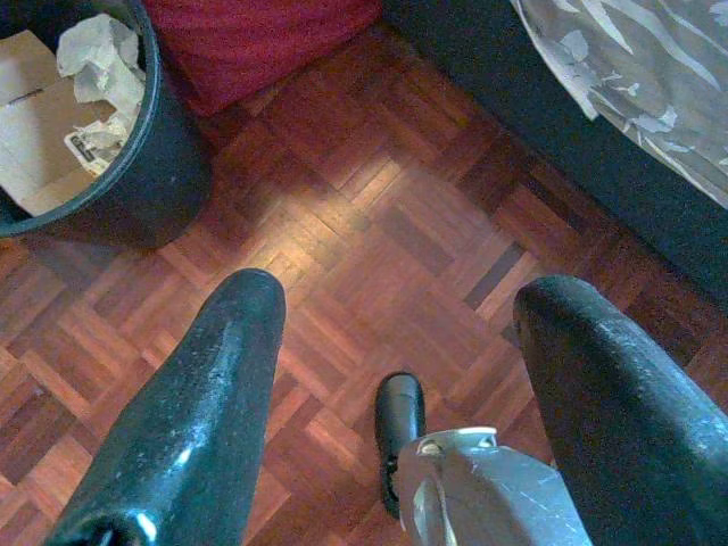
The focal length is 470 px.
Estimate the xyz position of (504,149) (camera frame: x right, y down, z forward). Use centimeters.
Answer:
(21.4, -19.2, 70.3)

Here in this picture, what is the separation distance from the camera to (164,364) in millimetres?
67

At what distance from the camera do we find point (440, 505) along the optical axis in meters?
0.31

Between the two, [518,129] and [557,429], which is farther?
[518,129]

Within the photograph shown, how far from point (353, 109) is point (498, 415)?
0.51 metres

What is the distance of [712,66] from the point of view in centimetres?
39.7

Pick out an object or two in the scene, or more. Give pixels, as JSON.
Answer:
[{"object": "black bin", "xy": [160, 170]}]

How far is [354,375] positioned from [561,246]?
1.196ft

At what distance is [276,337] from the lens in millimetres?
92

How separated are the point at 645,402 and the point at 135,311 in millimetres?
714

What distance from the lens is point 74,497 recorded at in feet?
0.17

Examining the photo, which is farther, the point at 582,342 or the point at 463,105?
the point at 463,105

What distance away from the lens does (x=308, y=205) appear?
690 millimetres

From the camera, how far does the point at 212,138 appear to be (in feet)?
2.29

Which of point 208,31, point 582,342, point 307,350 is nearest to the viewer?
point 582,342

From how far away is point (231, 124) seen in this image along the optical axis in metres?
0.70

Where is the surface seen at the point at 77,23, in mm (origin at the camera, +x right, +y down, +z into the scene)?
(-328, -288, 521)

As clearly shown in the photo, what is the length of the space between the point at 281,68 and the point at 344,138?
0.432ft
